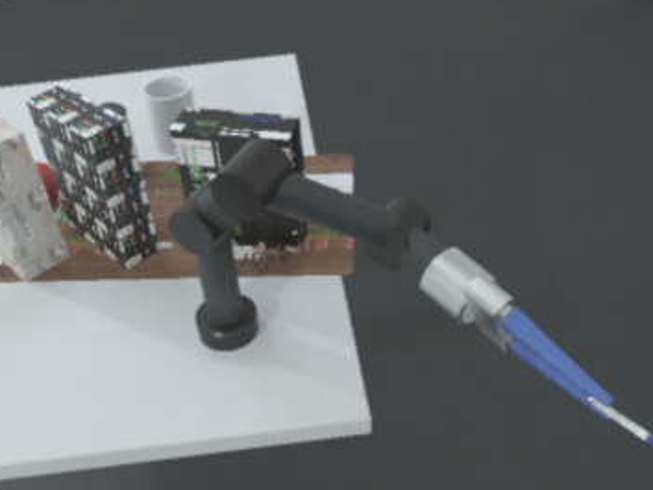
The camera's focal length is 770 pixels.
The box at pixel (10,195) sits 99.2 cm from the camera.
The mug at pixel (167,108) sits 123.6 cm from the camera.
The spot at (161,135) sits 127.3 cm from the camera.
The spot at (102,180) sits 97.8 cm from the camera.
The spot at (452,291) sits 83.5 cm from the camera.
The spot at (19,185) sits 99.7 cm from the camera.
